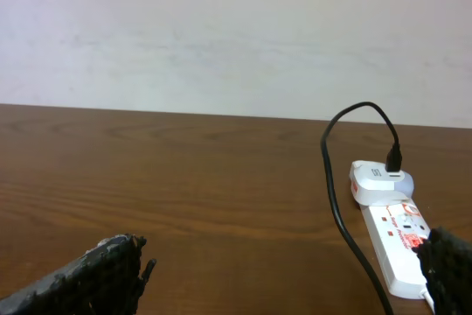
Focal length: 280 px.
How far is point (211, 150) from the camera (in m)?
0.492
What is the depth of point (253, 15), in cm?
52.5
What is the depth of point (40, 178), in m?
0.406
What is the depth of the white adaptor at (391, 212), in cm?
29.9
